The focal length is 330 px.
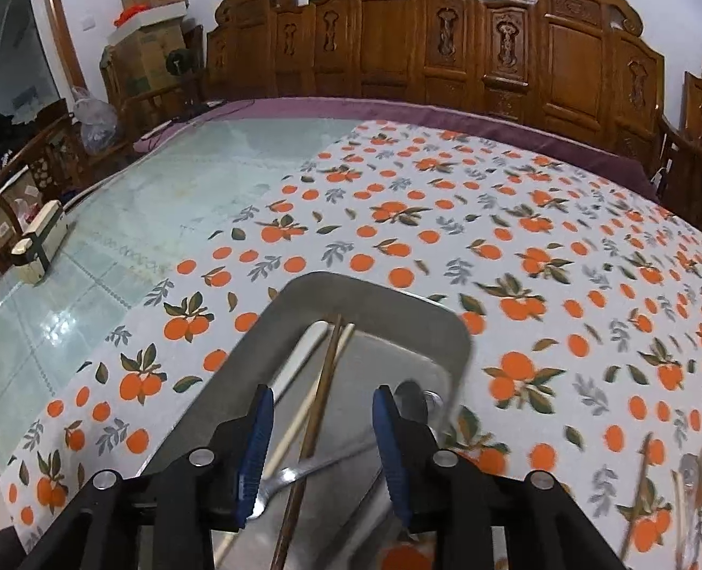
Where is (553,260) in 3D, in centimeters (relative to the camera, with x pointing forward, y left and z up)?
(28.8, -20.5, 2.9)

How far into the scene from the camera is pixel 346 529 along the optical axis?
0.479ft

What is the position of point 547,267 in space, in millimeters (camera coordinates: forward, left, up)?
(282, -192, 21)

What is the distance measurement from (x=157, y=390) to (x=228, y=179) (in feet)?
1.190

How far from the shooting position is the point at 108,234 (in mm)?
418

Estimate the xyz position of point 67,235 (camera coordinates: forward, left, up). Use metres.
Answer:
(0.453, 0.535, 0.111)

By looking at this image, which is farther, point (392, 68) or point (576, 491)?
point (392, 68)

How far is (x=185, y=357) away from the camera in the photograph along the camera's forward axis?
239 millimetres

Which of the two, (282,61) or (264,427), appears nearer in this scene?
(264,427)

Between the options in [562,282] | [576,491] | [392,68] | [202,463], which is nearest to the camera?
[202,463]

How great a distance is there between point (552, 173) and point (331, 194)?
1.129 feet

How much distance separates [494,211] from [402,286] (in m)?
0.169

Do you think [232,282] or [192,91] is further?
[192,91]

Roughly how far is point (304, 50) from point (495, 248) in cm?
137.3

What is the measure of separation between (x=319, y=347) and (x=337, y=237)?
0.441 feet

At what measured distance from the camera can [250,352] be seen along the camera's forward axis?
0.616ft

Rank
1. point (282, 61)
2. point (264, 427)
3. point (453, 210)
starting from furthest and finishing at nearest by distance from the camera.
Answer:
point (282, 61)
point (453, 210)
point (264, 427)

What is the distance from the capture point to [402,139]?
1.685ft

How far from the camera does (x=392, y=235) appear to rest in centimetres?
32.7

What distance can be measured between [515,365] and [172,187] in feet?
1.832

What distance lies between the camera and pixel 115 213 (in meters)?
0.469

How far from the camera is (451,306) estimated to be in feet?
0.842

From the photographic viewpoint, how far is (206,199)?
438 mm
